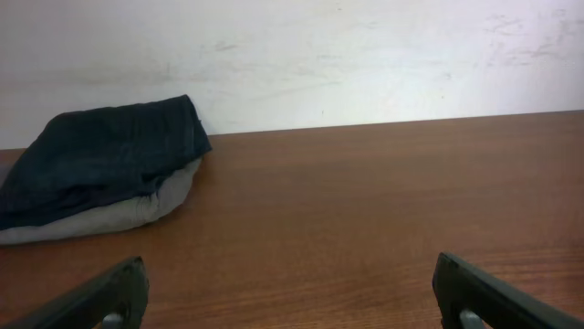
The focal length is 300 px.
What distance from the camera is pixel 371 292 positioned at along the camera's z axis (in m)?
0.283

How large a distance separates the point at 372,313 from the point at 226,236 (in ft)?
0.599

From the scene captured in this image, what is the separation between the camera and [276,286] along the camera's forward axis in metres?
0.292

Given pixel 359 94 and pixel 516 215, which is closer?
pixel 516 215

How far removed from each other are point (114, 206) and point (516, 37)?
77.8 centimetres

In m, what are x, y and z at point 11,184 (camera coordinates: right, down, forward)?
(-0.352, 0.024, 0.366)

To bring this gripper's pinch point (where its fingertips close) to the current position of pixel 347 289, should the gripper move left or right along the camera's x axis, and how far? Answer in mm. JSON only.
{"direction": "right", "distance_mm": 53}

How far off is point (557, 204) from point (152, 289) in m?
0.507

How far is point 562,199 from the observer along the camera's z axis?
40.2 cm

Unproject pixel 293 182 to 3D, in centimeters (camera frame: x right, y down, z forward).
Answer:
(0.0, 2.6, 45.4)

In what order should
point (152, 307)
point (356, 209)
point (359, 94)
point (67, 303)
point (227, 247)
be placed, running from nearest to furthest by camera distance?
point (67, 303), point (152, 307), point (227, 247), point (356, 209), point (359, 94)

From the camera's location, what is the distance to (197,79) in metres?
0.563

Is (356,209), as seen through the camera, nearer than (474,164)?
Yes

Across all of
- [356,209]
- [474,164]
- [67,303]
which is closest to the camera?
[67,303]

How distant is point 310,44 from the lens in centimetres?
55.6

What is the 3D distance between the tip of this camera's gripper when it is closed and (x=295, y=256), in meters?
0.239

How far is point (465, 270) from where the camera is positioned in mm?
79

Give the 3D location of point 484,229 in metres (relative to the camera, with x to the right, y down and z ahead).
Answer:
(0.231, 0.078, 0.354)

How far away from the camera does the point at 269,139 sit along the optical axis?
23.30 inches

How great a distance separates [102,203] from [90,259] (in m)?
0.065

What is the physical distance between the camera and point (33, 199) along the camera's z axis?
348mm

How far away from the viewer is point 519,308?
0.061m

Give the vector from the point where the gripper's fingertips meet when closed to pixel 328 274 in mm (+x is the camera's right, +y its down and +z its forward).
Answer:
(36, 78, 208)

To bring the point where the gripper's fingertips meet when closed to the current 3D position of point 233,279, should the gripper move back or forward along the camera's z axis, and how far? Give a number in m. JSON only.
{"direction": "forward", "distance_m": 0.206}

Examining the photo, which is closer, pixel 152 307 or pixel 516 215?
pixel 152 307

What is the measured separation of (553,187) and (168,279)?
0.527m

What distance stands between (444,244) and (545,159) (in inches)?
12.50
